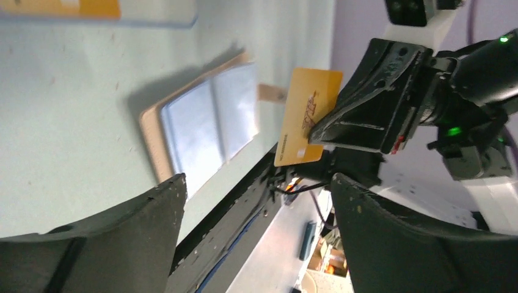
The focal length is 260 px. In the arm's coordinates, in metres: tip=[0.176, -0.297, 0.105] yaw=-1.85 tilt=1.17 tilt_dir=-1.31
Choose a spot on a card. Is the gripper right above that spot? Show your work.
Card: at (315, 83)
Spot straight below the gripper: (138, 152)
Error right in the picture ≈ 0.096 m
Error up in the picture ≈ 0.041 m
Picture right, in the arm's axes = (cos(yaw), sin(yaw)) = (cos(-1.85), sin(-1.85)) = (-0.276, -0.961)
Picture up, in the arm's axes = (-sin(yaw), cos(yaw)) = (0.961, -0.276)
Move = error right × picture right + error up × picture up = 0.096 × (-0.276, -0.961) + 0.041 × (0.961, -0.276) = (0.013, -0.104) m
Goal = tip + move = (0.176, -0.297) + (0.013, -0.104) = (0.189, -0.401) m
Length of the move = √(0.013² + (-0.104)²) = 0.105 m
Lined up (within 0.02 m)? 0.105 ≥ 0.02, so no
